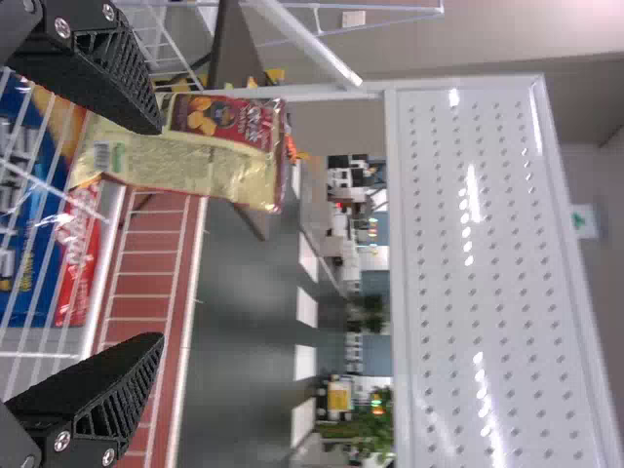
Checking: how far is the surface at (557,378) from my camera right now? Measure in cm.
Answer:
35.3 cm.
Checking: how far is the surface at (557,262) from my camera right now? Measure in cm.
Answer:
38.6 cm.
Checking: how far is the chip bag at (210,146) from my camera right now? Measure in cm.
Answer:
43.6 cm.
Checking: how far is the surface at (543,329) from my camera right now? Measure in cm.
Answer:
36.8 cm.
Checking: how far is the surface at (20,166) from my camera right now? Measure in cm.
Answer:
39.7 cm.
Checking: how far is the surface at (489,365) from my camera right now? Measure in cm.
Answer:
36.5 cm.
